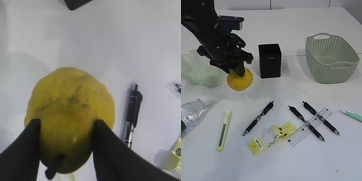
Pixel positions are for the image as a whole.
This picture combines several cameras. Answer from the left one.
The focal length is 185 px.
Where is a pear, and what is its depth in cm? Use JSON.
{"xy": [69, 109], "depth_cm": 10.9}
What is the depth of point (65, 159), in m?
0.095
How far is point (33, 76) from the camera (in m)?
0.247
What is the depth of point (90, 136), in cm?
10.5
